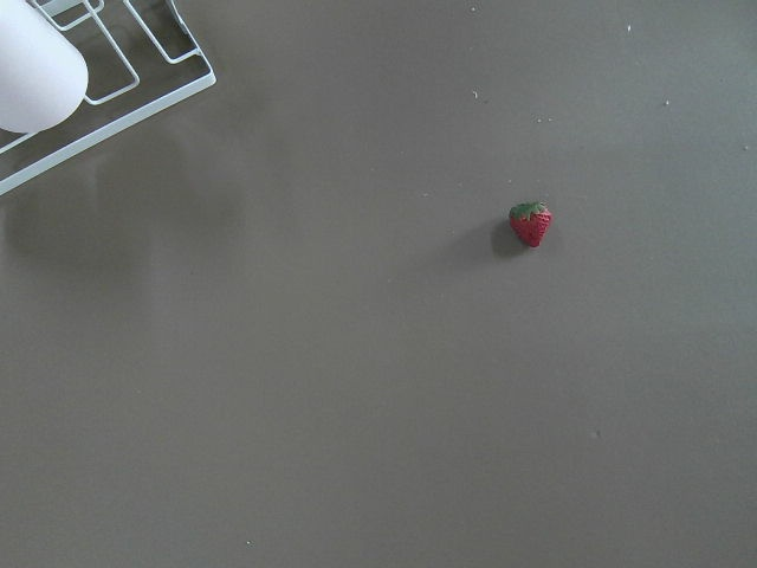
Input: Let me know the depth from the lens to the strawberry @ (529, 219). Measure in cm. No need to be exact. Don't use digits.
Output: Forty-four centimetres
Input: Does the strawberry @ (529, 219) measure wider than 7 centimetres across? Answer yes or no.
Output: No
